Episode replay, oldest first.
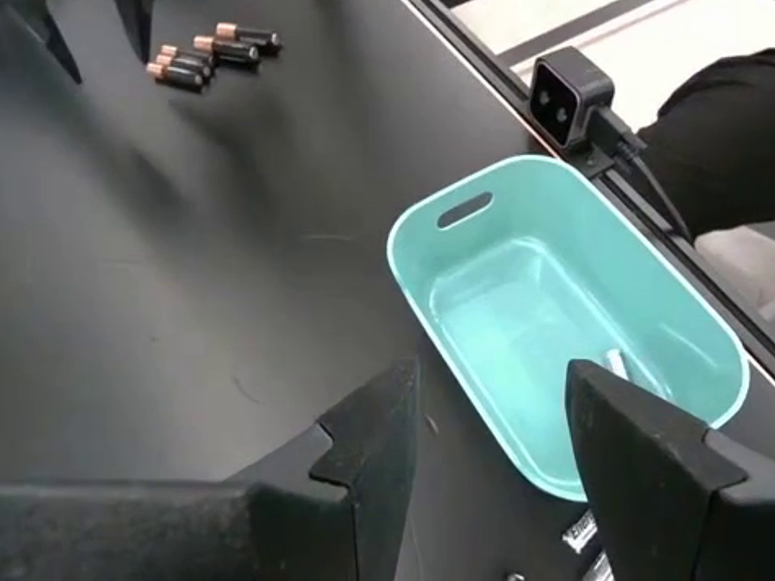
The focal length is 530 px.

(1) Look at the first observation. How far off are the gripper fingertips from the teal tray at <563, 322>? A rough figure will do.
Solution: 19 cm.
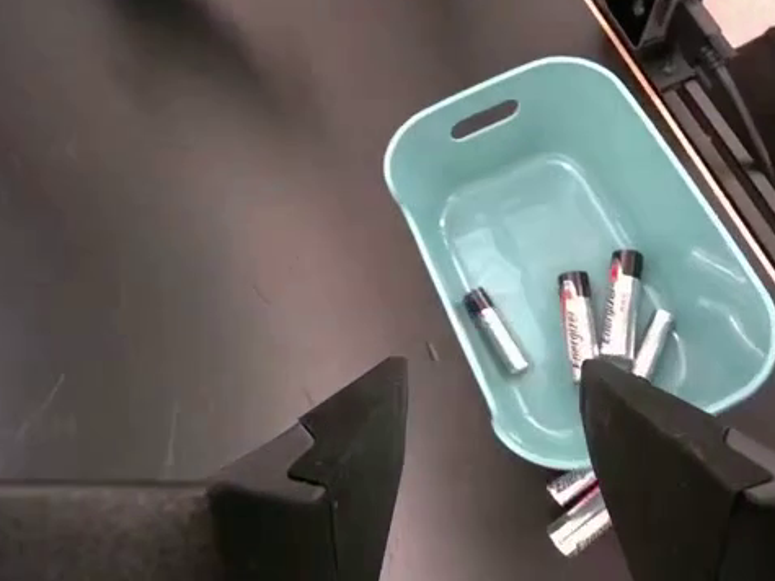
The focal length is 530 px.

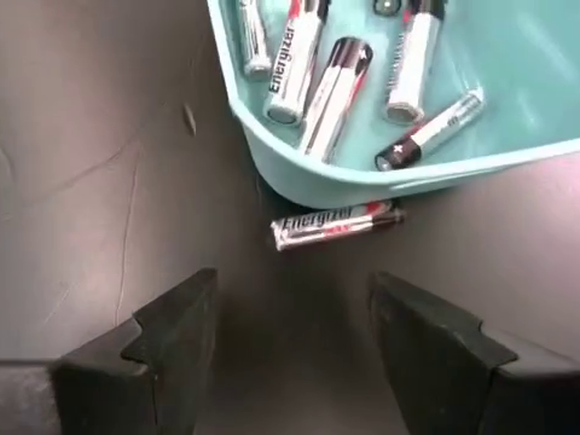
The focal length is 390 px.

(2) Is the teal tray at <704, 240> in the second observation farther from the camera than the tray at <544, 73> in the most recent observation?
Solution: Yes.
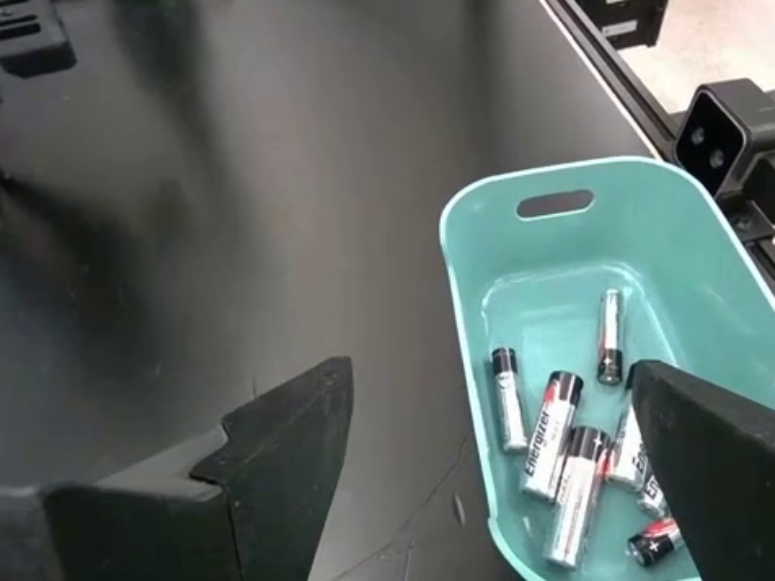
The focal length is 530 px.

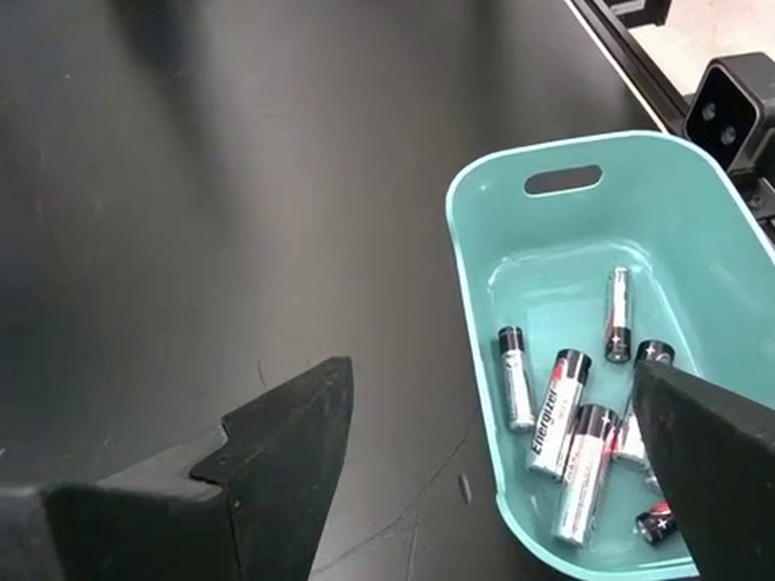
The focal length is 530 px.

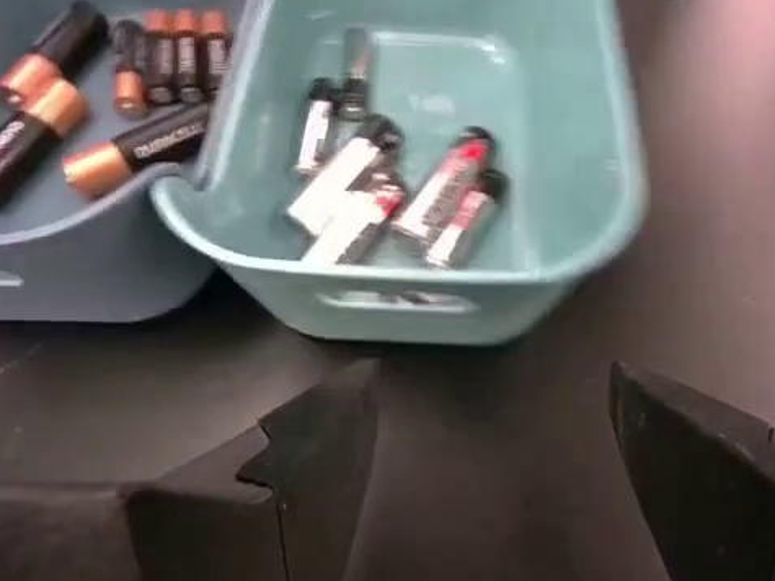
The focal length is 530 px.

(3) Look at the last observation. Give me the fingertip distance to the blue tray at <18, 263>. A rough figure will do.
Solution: 11 cm.
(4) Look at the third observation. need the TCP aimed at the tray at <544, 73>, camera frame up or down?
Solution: Up.
